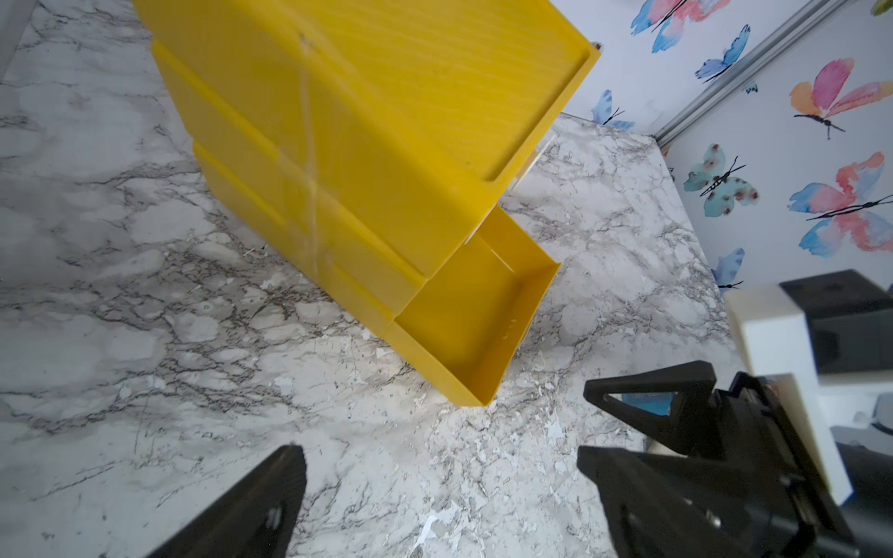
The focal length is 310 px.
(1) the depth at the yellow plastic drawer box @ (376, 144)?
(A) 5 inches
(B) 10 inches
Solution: (A)
